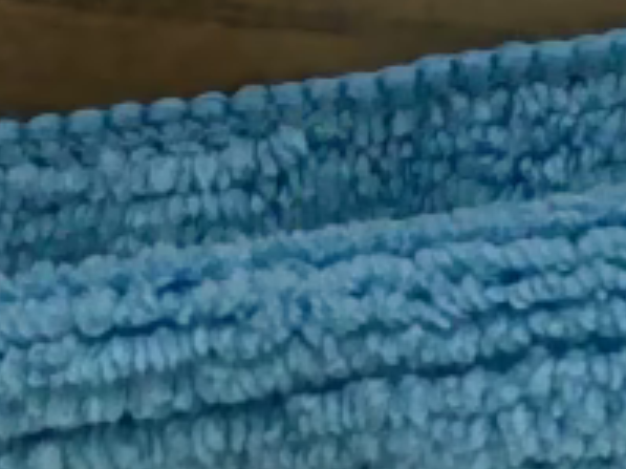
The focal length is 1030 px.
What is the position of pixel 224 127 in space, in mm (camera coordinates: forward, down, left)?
(84, -9, 7)

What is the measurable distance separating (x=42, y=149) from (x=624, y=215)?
4.7 centimetres

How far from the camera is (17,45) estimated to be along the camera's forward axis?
82 millimetres

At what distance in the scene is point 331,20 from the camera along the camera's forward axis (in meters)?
0.087

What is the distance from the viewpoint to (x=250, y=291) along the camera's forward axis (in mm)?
78

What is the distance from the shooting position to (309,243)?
82 mm

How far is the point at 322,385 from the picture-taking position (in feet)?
0.256

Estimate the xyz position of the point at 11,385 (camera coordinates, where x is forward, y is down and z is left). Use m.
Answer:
(0.074, 0.011, 0.023)

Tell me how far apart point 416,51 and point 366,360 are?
27mm

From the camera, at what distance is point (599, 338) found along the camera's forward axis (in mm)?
81

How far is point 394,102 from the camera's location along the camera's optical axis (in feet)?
0.283

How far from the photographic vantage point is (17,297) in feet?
0.253

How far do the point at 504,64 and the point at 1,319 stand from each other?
0.046 meters

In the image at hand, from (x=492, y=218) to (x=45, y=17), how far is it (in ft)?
0.129

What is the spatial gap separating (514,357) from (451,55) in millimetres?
26

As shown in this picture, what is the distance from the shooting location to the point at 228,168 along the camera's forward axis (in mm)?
84

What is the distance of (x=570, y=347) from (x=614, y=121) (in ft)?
0.067

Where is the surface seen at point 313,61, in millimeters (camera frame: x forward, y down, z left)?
(87, -14, 0)
